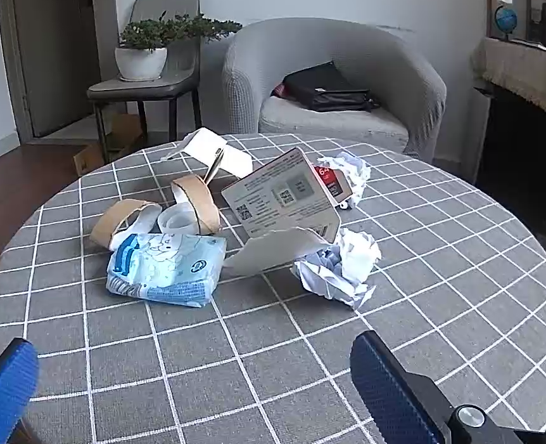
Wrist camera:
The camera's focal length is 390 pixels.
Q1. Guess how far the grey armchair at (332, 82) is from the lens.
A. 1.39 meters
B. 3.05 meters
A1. A

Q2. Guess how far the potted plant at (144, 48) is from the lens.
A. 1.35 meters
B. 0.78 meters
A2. A

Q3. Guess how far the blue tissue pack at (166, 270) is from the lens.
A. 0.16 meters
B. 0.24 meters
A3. B

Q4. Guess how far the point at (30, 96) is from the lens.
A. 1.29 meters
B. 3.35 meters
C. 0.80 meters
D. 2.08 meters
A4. D

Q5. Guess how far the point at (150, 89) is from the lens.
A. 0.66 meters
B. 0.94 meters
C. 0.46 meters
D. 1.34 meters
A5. D

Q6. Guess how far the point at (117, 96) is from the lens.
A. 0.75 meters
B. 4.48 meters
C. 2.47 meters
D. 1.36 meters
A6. D

